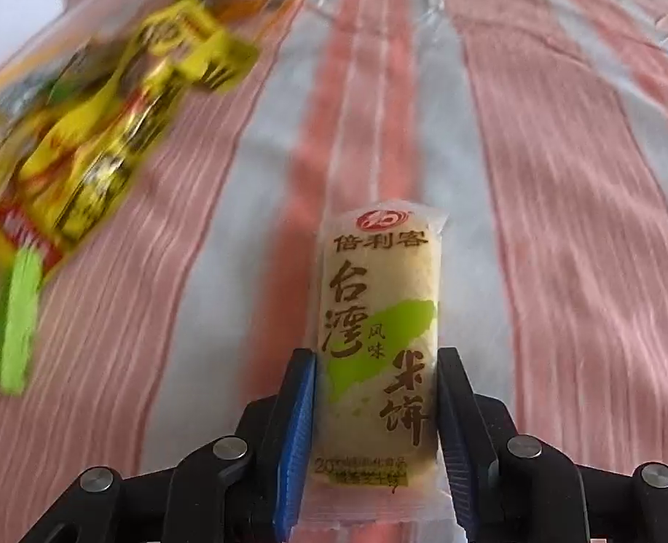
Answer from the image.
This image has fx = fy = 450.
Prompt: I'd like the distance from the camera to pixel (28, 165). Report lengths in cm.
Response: 17.1

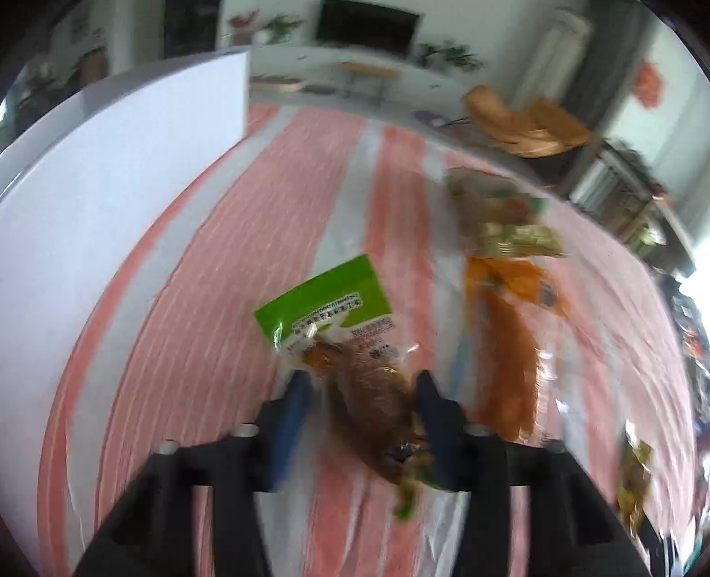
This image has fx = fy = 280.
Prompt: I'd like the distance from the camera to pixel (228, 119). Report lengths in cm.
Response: 20.6

